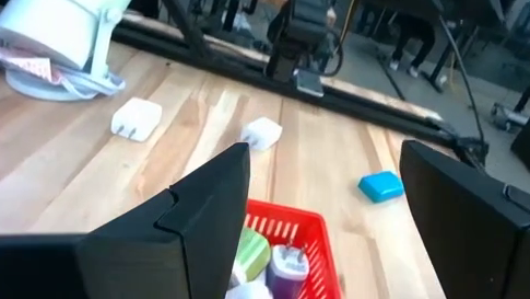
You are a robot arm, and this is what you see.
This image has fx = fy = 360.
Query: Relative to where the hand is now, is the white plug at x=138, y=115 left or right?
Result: left
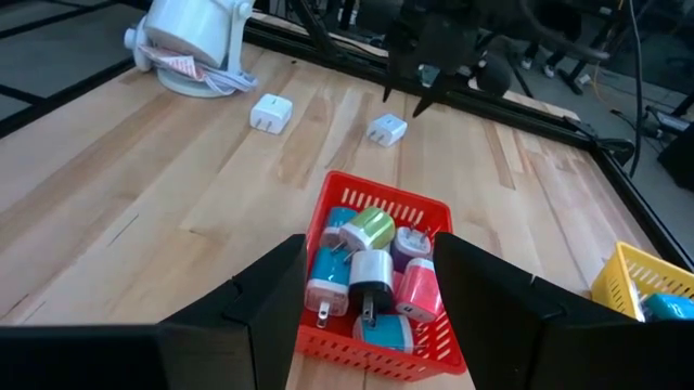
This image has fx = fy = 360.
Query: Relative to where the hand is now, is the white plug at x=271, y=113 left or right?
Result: left
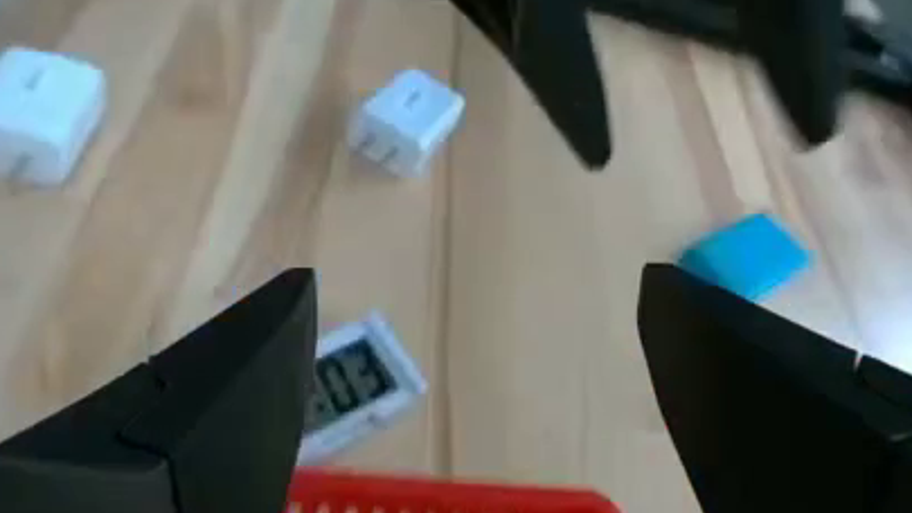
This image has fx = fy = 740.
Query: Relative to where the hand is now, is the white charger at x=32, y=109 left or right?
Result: left
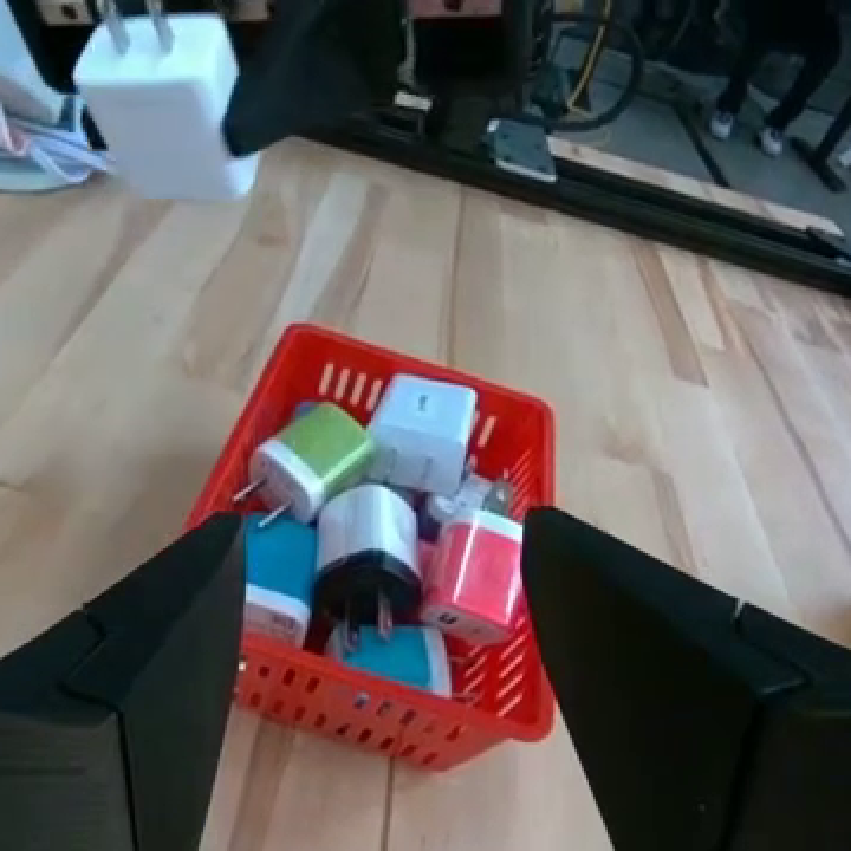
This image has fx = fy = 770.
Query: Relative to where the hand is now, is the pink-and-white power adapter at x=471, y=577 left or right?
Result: right
